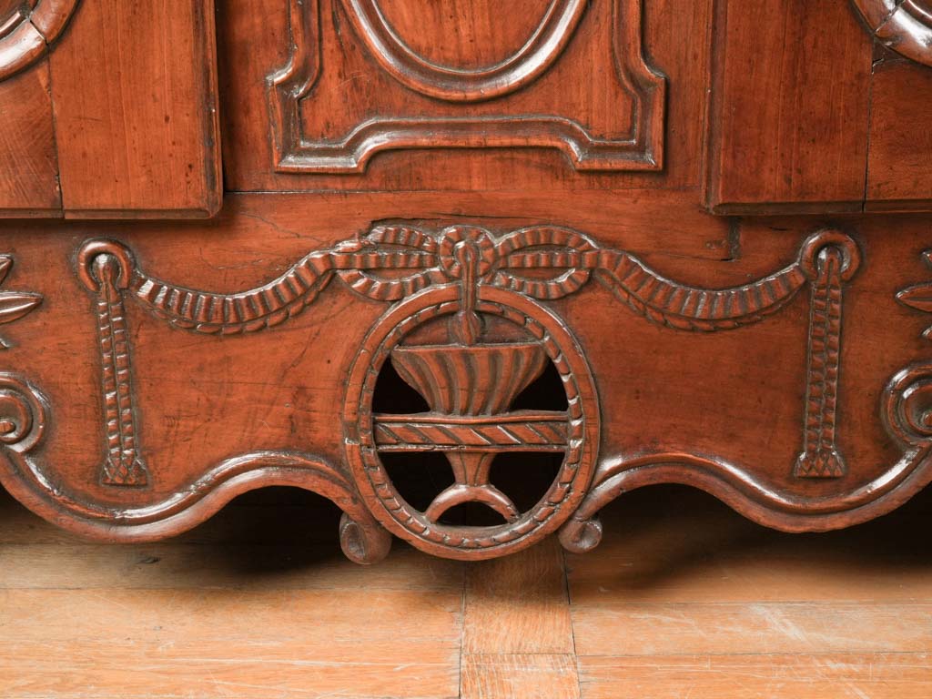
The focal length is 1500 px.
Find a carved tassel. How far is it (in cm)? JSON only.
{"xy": [116, 380], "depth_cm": 113.9}
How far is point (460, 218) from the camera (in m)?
1.112
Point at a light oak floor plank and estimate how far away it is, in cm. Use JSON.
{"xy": [518, 604], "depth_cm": 121.6}
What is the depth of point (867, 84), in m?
1.064
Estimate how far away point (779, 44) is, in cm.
105.8
